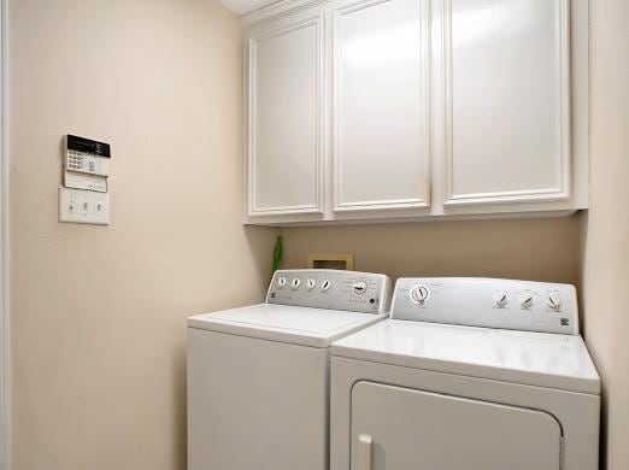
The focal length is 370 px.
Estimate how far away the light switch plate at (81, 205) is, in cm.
123.0
